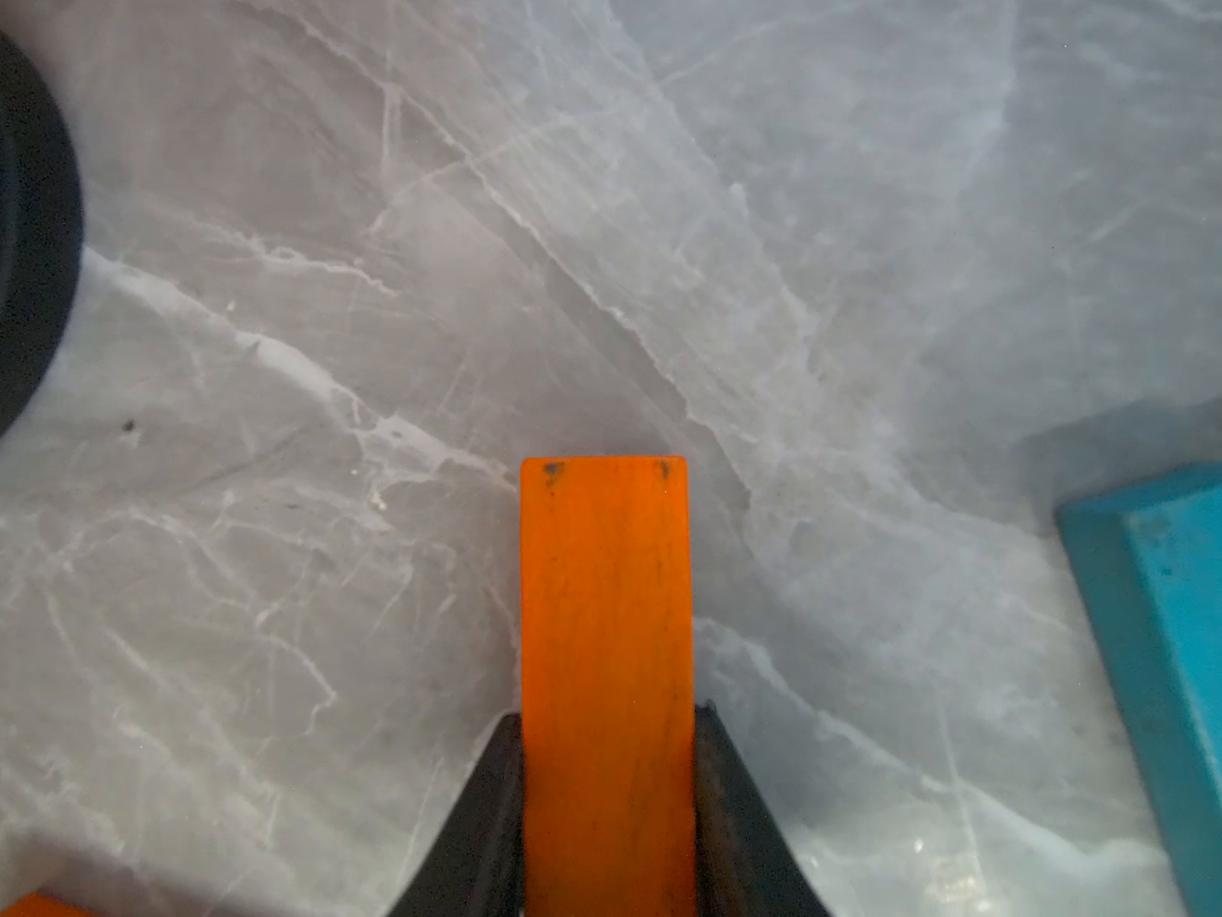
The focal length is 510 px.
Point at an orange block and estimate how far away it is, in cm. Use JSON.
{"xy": [605, 510], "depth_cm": 8.4}
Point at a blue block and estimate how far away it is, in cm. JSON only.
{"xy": [1210, 581], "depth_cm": 8.1}
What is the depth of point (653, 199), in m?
0.10
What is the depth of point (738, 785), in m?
0.07
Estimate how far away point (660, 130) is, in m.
0.10
